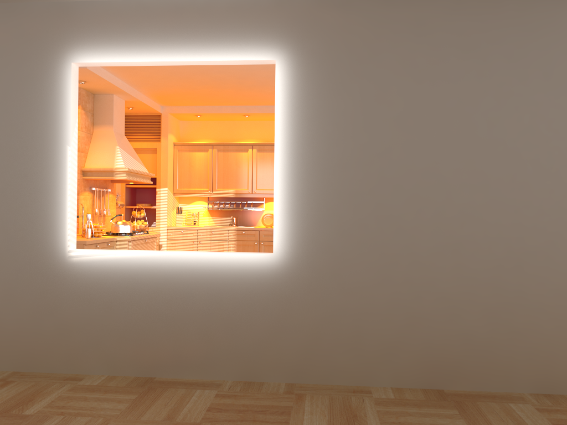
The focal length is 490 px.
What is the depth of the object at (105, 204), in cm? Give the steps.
Endpoints: (105, 189), (105, 214)
Physical size ≈ 32.2 cm
Size in pixels = 214 - 189 = 25 px
Depth = focal length * physical size / size in pixels = 490 * 32.2 / 25 = 631.1 cm
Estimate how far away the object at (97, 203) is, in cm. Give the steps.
Endpoints: (97, 188), (97, 214)
Physical size ≈ 31.6 cm
Size in pixels = 214 - 188 = 26 px
Depth = focal length * physical size / size in pixels = 490 * 31.6 / 26 = 595.5 cm
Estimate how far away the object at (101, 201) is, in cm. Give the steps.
Endpoints: (101, 189), (102, 215)
Physical size ≈ 32.5 cm
Size in pixels = sqrt((102 - 101)^2 + (215 - 189)^2) = 26 px
Depth = focal length * physical size / size in pixels = 490 * 32.5 / 26 = 612.5 cm
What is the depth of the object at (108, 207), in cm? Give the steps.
Endpoints: (108, 189), (109, 215)
Physical size ≈ 33.8 cm
Size in pixels = sqrt((109 - 108)^2 + (215 - 189)^2) = 26 px
Depth = focal length * physical size / size in pixels = 490 * 33.8 / 26 = 637.0 cm
